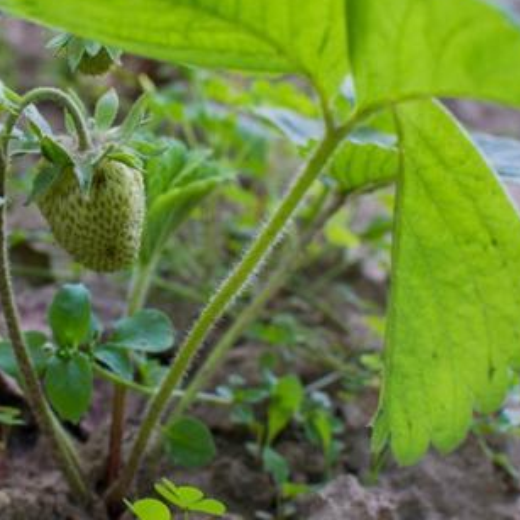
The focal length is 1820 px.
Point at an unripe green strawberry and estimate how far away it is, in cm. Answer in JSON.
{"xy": [99, 215], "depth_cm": 35.8}
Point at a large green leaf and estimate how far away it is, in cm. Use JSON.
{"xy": [451, 288], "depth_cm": 35.5}
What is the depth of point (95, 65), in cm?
36.9
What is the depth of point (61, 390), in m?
0.376
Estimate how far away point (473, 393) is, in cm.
36.0
